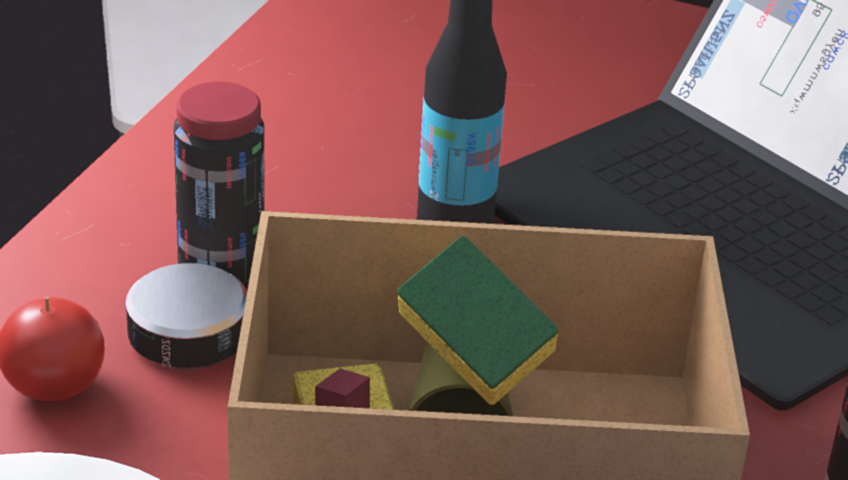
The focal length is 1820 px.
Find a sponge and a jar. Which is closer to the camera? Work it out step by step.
Sponge: at (477, 319), depth ≈ 112.8 cm
Jar: at (219, 176), depth ≈ 126.7 cm
Depths: 112.8 < 126.7
Closer: sponge
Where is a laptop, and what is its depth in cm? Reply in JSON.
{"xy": [732, 181], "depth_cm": 146.6}
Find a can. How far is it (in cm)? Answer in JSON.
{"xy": [186, 316], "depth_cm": 124.9}
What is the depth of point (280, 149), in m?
1.50
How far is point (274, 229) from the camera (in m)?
1.21
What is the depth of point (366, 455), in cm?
106.3
